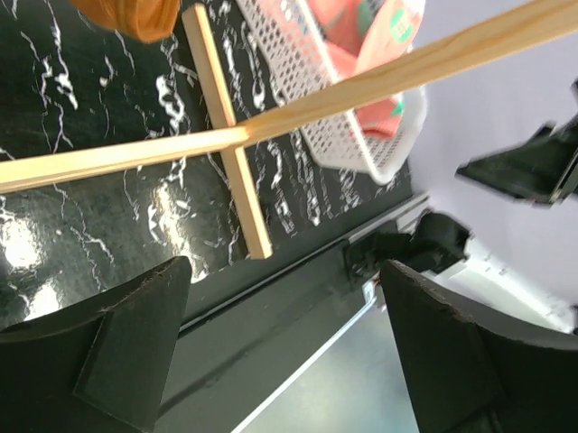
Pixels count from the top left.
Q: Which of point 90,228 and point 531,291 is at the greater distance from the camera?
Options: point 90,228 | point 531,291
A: point 531,291
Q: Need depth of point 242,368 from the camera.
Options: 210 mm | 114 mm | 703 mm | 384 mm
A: 384 mm
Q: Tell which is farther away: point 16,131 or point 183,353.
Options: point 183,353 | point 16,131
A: point 183,353
